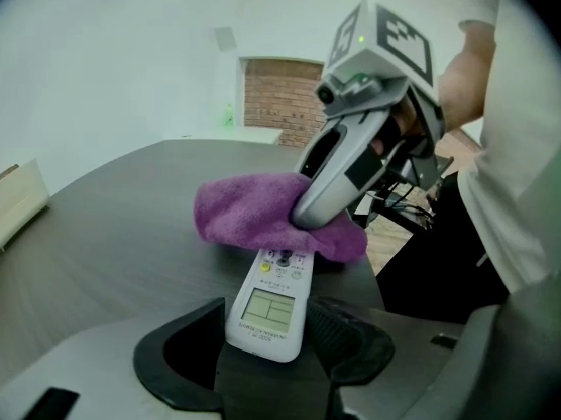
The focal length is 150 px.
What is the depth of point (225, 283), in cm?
12.5
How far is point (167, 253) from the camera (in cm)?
14.3
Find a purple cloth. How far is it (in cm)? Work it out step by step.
Position in the image: (243, 212)
Endpoints: (277, 249), (287, 173)
Size in the image = √((287 − 277)² + (249 − 173)²) = 77 px
Actual size ≈ 6.1 cm
Distance from the camera = focal length × actual size ÷ size in the image = 150 × 6.1 ÷ 77 = 11.9 cm
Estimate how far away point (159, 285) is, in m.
0.115
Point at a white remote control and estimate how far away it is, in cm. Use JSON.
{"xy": [265, 322], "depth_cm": 8.5}
